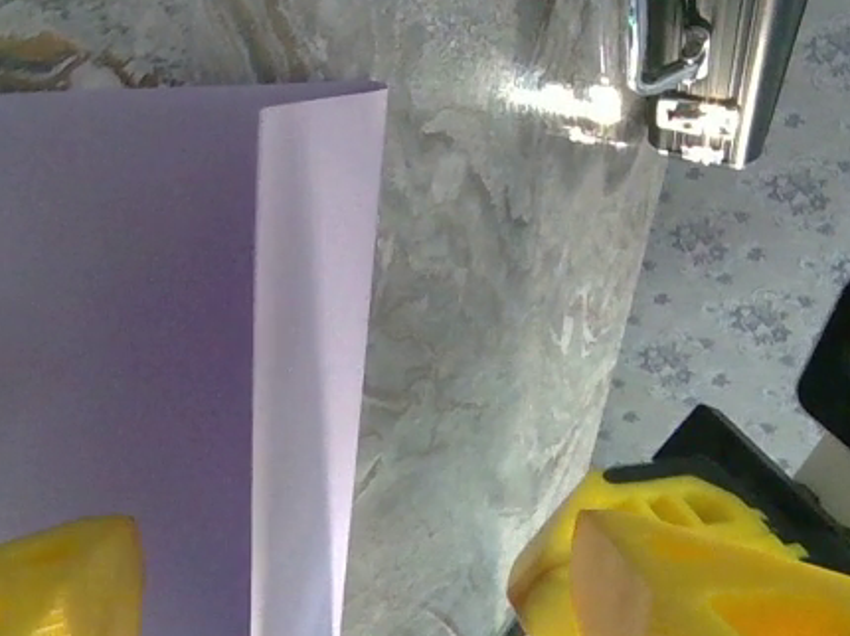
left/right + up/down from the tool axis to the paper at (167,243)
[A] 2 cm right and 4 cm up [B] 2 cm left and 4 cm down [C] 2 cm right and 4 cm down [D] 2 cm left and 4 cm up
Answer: D
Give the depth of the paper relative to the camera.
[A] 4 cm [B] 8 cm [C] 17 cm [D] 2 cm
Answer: B
